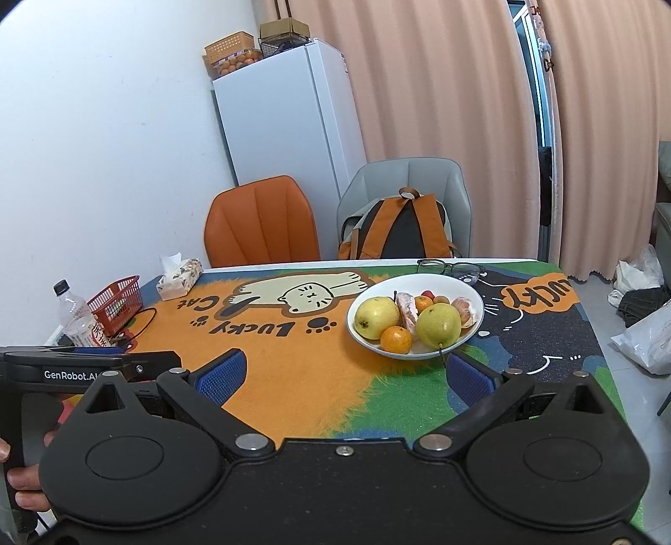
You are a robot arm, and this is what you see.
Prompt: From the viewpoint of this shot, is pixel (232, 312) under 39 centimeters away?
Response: No

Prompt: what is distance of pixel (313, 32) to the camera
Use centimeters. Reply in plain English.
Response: In this image, the depth of pixel (313, 32) is roughly 134.9 centimeters.

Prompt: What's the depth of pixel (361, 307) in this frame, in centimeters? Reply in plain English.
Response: Pixel (361, 307) has a depth from the camera of 44.9 centimeters.

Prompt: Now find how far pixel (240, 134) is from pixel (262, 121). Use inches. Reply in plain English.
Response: The estimated distance from pixel (240, 134) to pixel (262, 121) is 5.1 inches.

